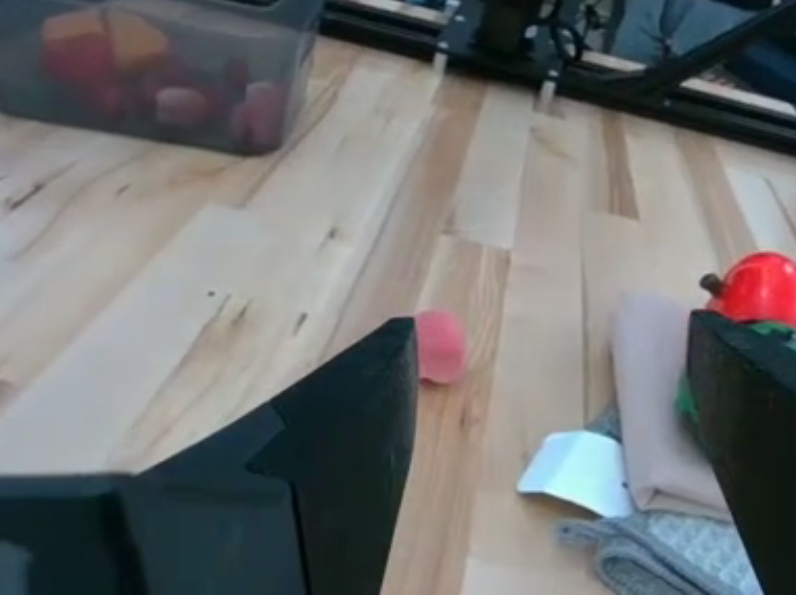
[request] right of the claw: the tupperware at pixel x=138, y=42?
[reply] no
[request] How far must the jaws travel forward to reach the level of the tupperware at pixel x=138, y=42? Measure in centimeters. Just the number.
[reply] 30.5
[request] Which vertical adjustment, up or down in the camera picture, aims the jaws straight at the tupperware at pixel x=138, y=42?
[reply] up
